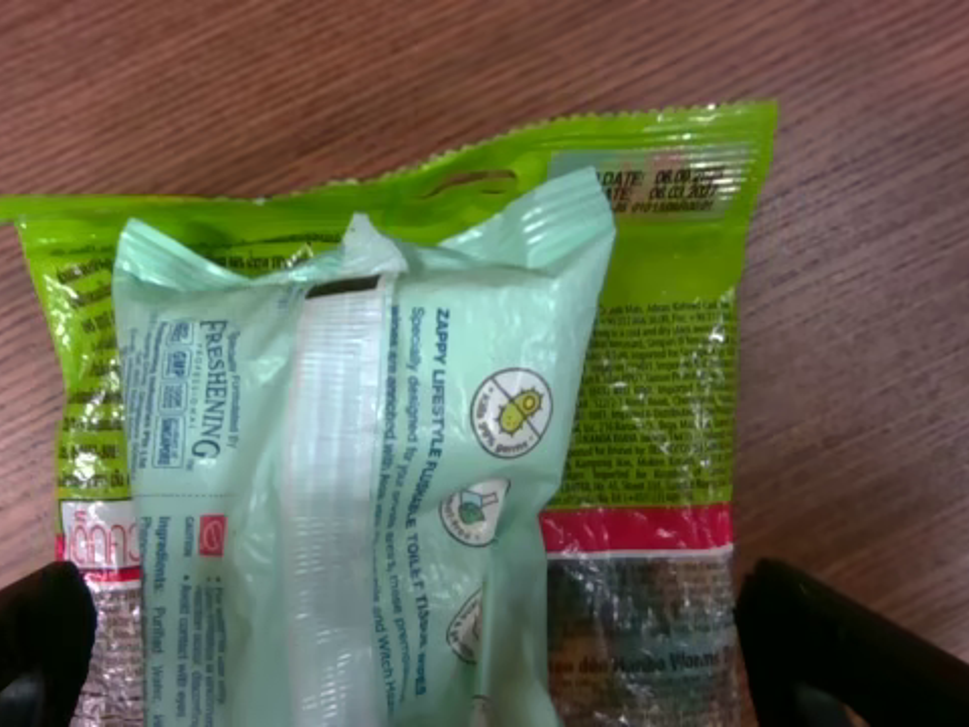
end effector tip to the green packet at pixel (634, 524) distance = 2.0 in
